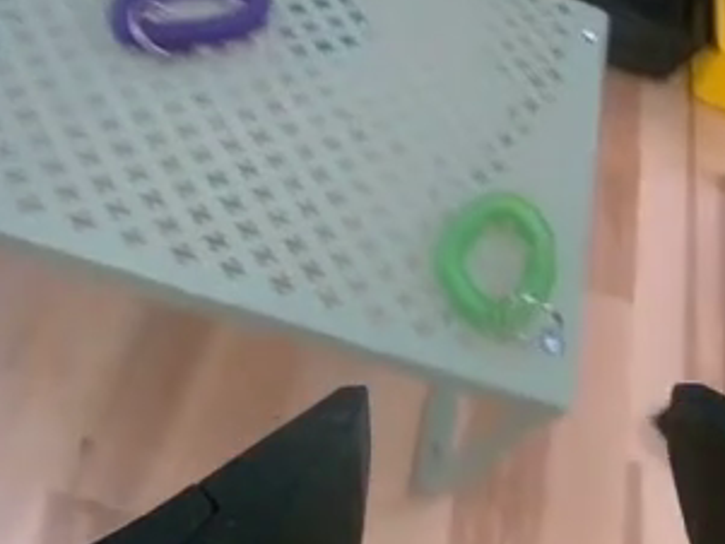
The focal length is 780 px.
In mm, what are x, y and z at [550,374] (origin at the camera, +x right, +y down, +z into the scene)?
(64, 35, 260)

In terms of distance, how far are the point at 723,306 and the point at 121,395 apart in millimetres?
354

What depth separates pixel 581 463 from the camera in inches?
15.55

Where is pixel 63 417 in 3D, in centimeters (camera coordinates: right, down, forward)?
(-13.0, 6.4, 35.9)

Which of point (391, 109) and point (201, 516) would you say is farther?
point (391, 109)

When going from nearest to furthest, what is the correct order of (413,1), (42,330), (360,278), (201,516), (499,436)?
(201,516) < (360,278) < (499,436) < (413,1) < (42,330)

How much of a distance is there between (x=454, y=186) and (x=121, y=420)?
18.6 centimetres

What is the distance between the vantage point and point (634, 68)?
0.561m

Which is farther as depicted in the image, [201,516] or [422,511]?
[422,511]

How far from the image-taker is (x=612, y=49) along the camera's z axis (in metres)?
0.550

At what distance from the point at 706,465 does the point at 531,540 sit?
0.992 feet

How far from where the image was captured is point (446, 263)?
0.879ft

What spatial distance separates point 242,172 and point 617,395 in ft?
0.836

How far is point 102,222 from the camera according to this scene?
0.256 m

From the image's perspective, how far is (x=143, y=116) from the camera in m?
0.281

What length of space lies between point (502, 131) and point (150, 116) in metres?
0.133

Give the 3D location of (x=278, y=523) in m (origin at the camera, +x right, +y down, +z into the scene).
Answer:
(-0.007, 0.022, 0.068)

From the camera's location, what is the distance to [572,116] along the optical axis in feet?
1.074

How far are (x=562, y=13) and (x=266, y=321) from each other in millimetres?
217

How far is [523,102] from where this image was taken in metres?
0.325

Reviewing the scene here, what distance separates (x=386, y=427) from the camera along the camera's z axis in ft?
1.262

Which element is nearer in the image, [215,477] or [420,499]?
[215,477]

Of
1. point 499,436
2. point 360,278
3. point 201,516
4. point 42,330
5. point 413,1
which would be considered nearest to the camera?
point 201,516
